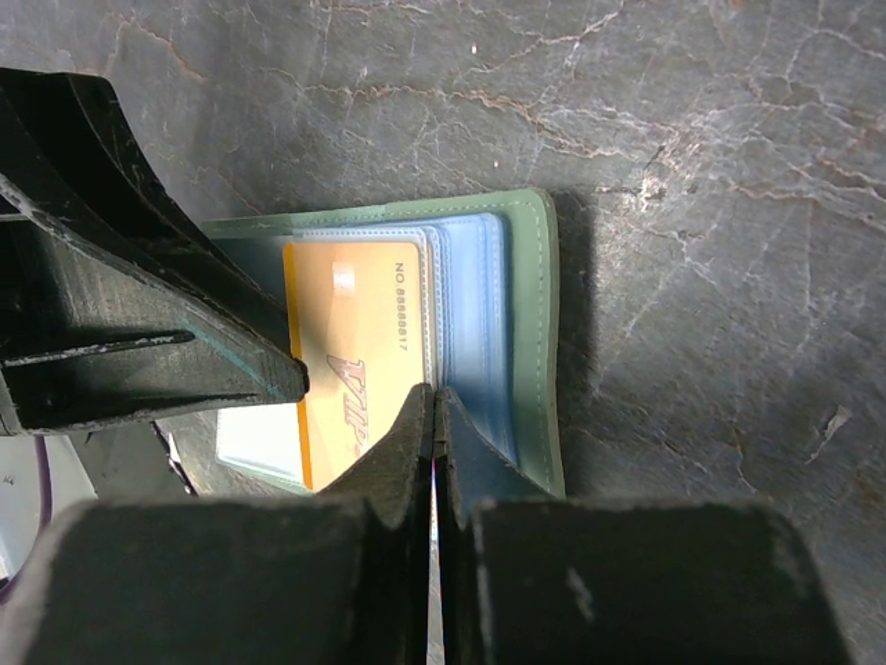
Q: By how much should the gripper move forward to bring its tips level with the tan-orange credit card, in inches? A rough figure will do.
A: 1 inch.
Q: The tan-orange credit card sits on which side of the fingers, left or right?
A: Left.
